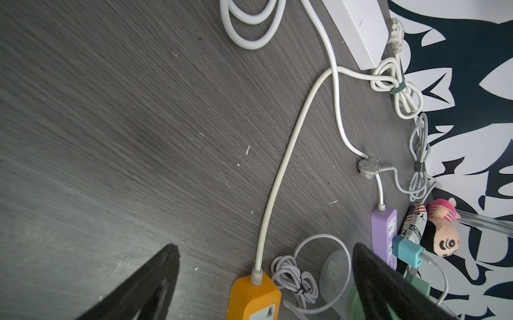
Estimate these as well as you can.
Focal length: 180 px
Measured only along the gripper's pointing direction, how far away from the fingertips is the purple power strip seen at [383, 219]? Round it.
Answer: Around 0.20 m to go.
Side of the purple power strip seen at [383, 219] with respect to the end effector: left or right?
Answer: Going by the photo, right.
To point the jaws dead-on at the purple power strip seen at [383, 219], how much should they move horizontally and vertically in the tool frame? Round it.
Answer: Move the gripper 0.25 m right and 0.19 m down.
